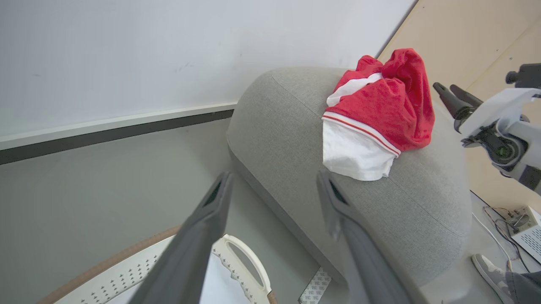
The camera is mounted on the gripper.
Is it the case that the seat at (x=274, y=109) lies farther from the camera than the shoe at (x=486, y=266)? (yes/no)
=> no
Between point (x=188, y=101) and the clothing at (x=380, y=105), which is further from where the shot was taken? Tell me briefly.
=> The more distant is point (x=188, y=101).
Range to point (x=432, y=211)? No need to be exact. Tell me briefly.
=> Somewhere near 34 cm.
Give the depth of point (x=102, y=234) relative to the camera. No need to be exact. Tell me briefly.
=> That's 40 cm.
